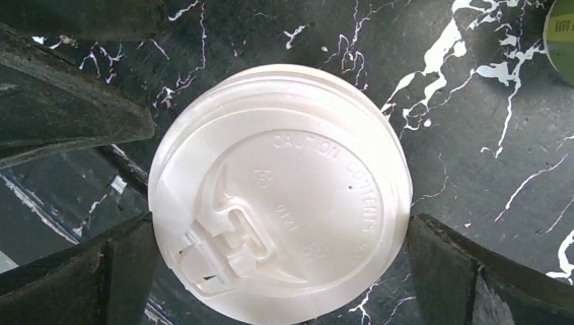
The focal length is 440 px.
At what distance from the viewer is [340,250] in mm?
144

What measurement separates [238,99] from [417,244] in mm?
71

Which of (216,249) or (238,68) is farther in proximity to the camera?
(238,68)

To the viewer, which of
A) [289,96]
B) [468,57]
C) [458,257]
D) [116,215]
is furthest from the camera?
[116,215]

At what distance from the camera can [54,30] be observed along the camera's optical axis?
0.516 feet

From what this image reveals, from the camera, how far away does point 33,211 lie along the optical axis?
1.062 feet

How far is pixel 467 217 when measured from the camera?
0.258 meters

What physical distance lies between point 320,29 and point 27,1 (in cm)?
14.7

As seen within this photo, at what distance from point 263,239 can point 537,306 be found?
0.305ft

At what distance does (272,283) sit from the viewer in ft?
0.494

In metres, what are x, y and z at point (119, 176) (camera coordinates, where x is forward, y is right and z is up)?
(0.304, -0.114, -0.009)

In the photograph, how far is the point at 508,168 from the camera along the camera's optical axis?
24.6cm

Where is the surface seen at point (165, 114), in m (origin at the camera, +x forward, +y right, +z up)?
(0.283, -0.077, 0.031)

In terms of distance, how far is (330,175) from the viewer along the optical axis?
0.449 ft

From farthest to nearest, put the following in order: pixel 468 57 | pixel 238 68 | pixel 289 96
pixel 238 68 → pixel 468 57 → pixel 289 96

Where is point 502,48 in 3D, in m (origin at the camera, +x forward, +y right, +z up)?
(0.231, 0.116, 0.061)

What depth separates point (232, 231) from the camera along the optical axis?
147 millimetres

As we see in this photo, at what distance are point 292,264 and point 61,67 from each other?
3.56 inches

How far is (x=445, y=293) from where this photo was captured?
4.30 inches

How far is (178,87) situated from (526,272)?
0.231 m

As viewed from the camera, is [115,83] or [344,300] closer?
[344,300]

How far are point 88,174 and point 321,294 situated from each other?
0.728 feet

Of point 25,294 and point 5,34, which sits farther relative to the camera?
point 5,34
